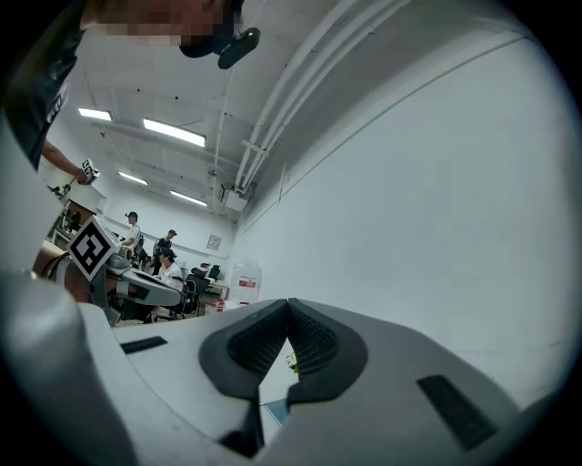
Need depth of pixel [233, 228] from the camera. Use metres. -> Its depth is about 5.58 m.
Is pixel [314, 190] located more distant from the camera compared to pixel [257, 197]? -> Nope
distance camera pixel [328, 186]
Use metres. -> That's 0.87 m.
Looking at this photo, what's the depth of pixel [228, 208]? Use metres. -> 4.74 m.
